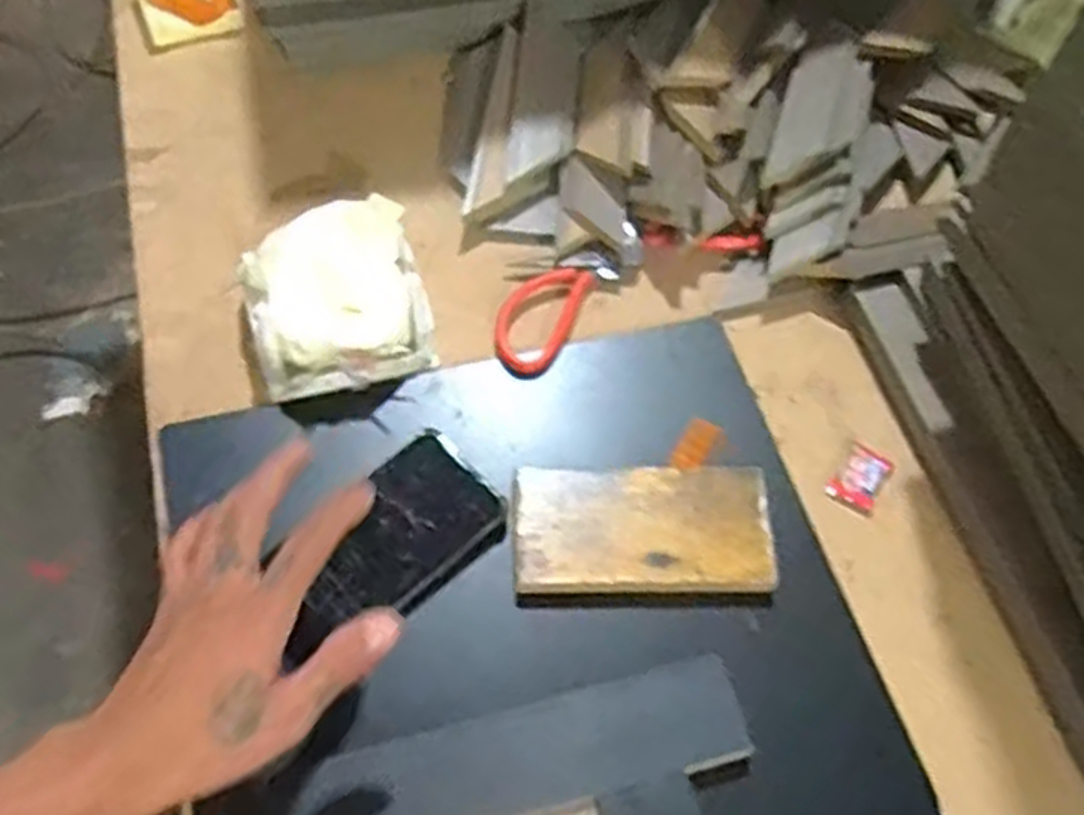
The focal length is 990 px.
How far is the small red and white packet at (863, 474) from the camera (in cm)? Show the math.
Opposite edges: (873, 450), (844, 506)
Real size ≈ 4.0 cm
Size in the image = √((873 − 844)² + (506 − 450)²) = 63 px
Depth = focal length × real size ÷ size in the image = 990 × 4.0 ÷ 63 = 62.9 cm
